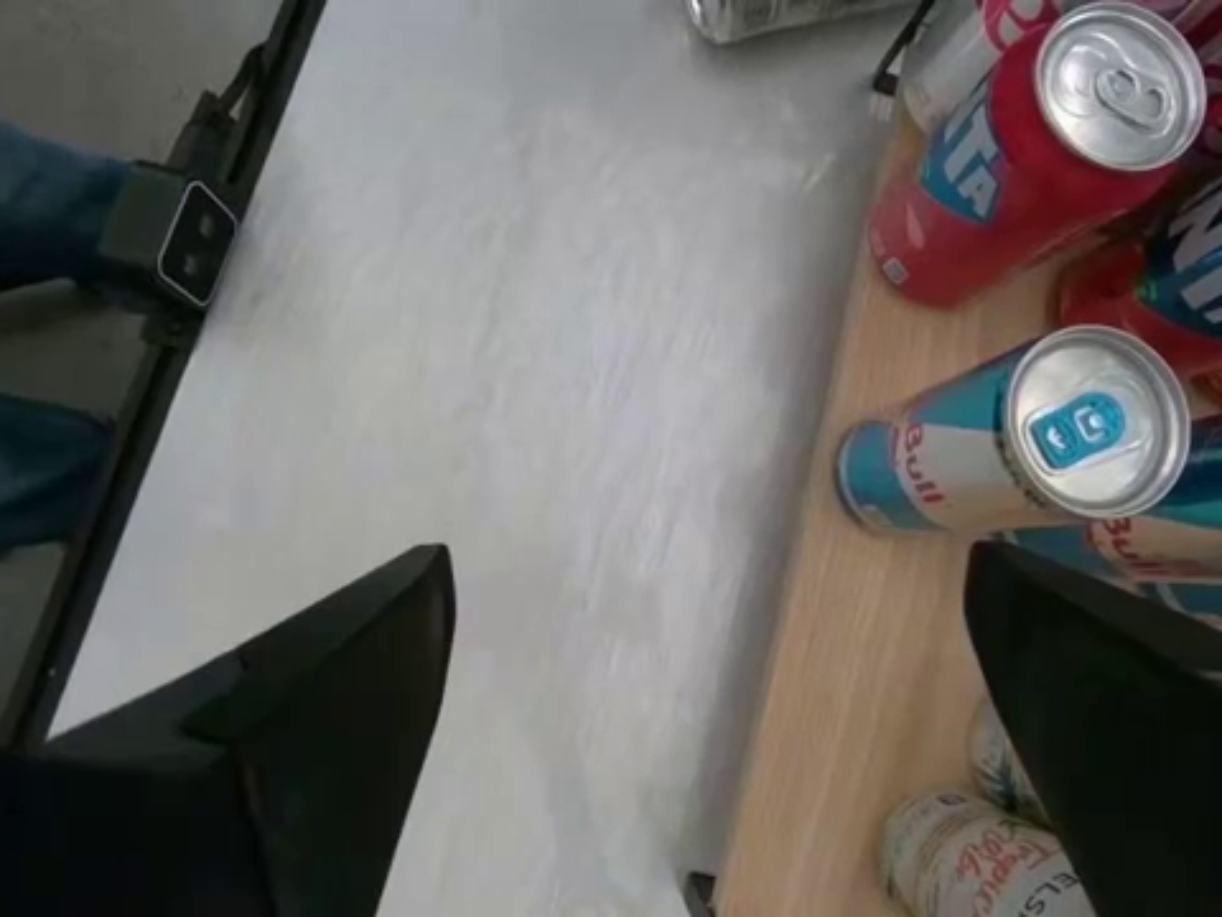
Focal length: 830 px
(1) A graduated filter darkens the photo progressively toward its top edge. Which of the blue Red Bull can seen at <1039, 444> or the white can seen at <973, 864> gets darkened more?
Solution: The blue Red Bull can.
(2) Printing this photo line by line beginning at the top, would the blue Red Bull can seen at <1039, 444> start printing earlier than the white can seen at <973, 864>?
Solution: Yes.
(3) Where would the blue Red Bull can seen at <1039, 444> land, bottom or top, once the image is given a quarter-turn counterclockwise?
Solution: Top.
